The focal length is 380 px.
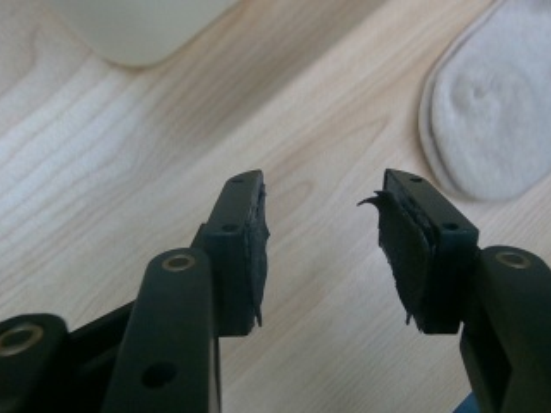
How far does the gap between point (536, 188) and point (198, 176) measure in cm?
16.7

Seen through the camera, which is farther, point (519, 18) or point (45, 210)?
point (519, 18)

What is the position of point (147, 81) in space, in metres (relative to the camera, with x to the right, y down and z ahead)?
(-0.057, -0.056, 0.171)

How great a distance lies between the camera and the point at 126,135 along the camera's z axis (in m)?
0.169

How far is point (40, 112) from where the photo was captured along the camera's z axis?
0.167 metres

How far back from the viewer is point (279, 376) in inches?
6.52

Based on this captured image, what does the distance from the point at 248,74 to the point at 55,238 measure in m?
0.111

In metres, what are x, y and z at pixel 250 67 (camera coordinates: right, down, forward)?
(-0.011, -0.065, 0.175)

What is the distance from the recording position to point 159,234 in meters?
0.167

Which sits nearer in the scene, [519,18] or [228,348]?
[228,348]

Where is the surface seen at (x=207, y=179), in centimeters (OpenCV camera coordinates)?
(-3.0, -1.2, 17.0)

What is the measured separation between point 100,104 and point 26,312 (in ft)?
0.307

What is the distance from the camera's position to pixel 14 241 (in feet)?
0.533

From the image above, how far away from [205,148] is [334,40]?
0.081m

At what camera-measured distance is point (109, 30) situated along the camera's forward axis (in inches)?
6.53

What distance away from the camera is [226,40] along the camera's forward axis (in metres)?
0.175

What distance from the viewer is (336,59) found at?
0.584 ft

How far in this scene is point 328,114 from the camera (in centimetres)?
17.6

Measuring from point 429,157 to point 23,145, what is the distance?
7.22 inches

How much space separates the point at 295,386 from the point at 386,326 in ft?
0.162
